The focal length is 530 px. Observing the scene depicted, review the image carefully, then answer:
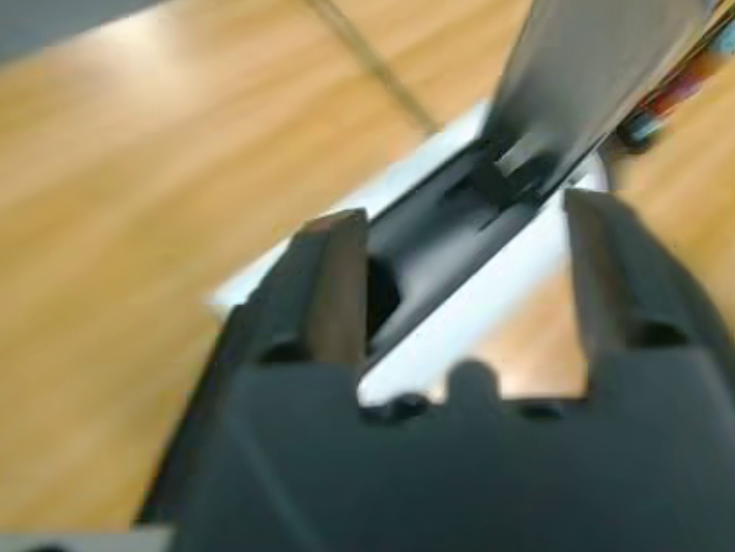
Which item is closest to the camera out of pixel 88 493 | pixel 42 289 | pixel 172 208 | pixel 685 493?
pixel 685 493

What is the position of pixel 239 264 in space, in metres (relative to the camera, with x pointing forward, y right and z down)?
(0.449, -0.100, -0.010)

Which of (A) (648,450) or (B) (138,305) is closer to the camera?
(A) (648,450)

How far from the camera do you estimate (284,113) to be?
50.1 centimetres

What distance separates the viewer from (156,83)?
19.38 inches

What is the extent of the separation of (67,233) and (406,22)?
1.228 ft

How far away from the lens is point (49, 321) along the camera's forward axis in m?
0.418

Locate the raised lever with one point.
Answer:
[596, 24]

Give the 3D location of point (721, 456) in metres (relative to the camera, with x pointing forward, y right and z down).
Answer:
(0.045, 0.033, 0.017)

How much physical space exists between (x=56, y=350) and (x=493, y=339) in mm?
325

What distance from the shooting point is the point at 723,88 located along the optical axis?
0.607 m

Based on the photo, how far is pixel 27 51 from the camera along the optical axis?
1.325m

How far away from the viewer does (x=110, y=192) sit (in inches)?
17.90

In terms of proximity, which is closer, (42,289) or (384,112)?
(42,289)

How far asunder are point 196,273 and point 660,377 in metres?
0.421

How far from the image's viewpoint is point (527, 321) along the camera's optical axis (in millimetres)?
462

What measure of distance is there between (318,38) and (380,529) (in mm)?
556

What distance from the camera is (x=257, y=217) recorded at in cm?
46.3
